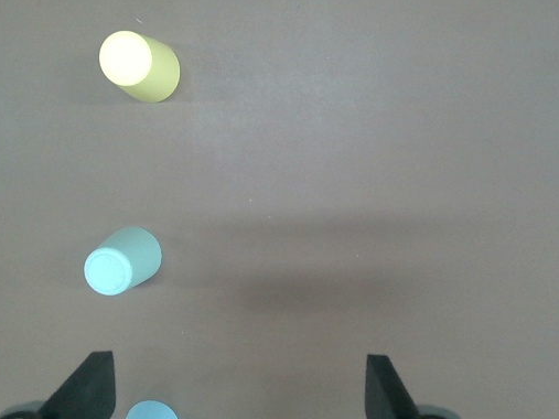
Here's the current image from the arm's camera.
[request] Suppose a haze effect is added that grows stronger toward the bottom of the picture; which of the light blue cup at [129, 257] or the yellow cup at [136, 63] looks hazier?
[reply] The light blue cup
[request] Does the light blue cup at [129, 257] lie within pixel columns 0 to width / 2?
[reply] Yes
[request] Viewing this photo on a small screen that starts at the top and scrolls down, which of the light blue cup at [129, 257] or the yellow cup at [136, 63] comes into view last?
[reply] The light blue cup
